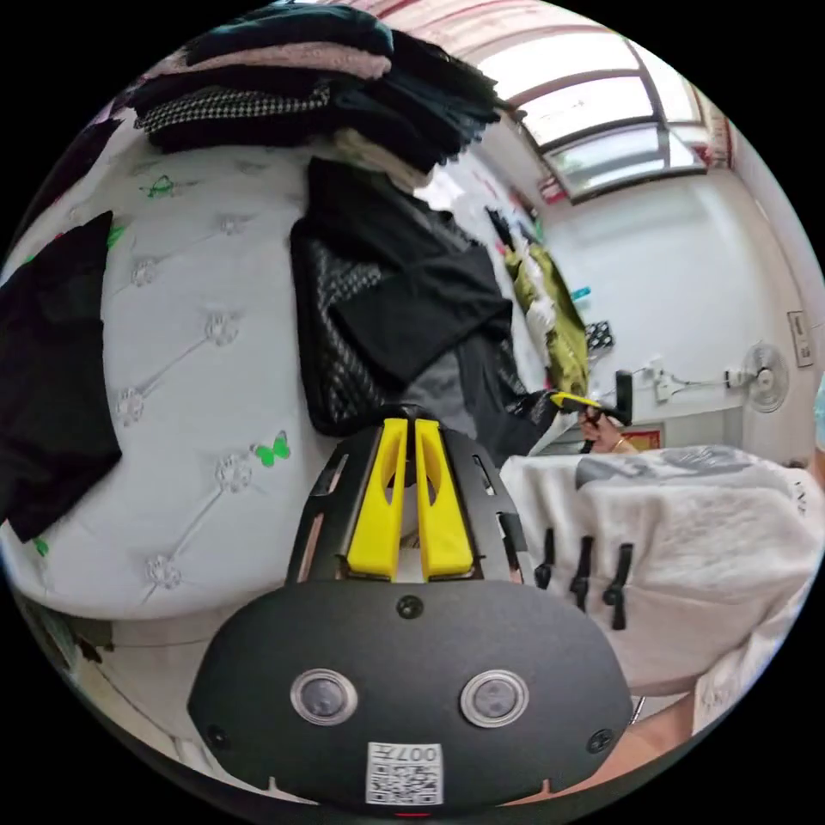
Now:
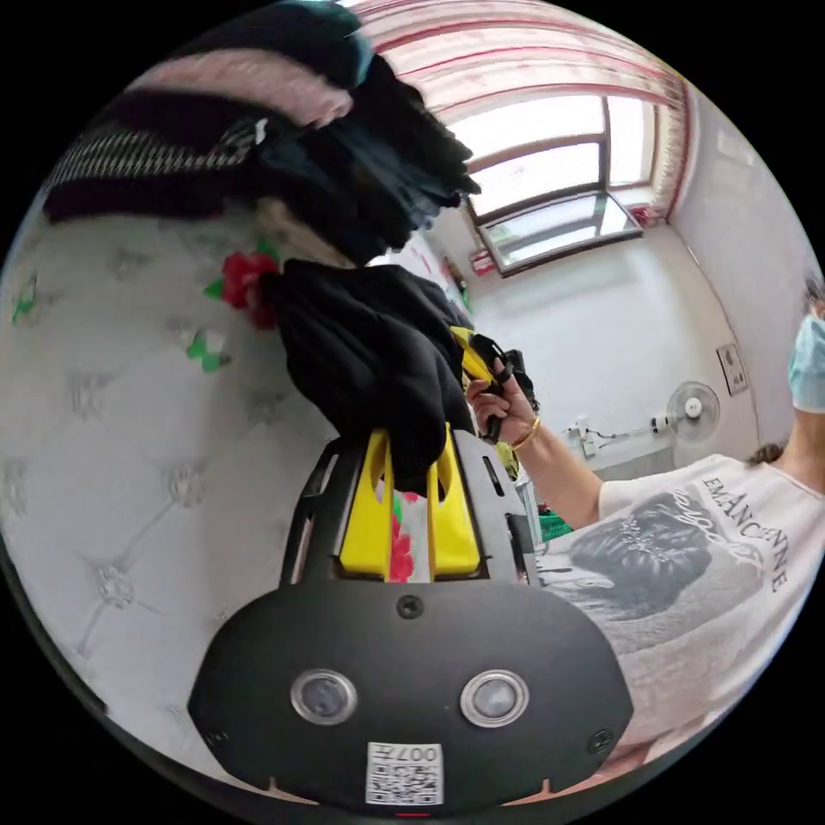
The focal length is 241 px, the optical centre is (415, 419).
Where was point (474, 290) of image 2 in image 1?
[546, 219]
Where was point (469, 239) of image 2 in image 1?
[534, 167]
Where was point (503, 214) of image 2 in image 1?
[565, 142]
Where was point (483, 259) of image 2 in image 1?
[551, 187]
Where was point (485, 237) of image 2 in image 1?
[551, 165]
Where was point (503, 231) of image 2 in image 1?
[567, 159]
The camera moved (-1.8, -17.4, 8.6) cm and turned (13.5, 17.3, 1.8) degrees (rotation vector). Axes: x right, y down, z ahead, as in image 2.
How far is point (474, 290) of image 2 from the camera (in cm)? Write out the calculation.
Match in image 1: (546, 219)
Lens distortion: too large to triangulate
Depth ≈ 250.3 cm
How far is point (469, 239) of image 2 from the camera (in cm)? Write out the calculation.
Match in image 1: (534, 167)
Lens distortion: too large to triangulate
Depth ≈ 196.0 cm
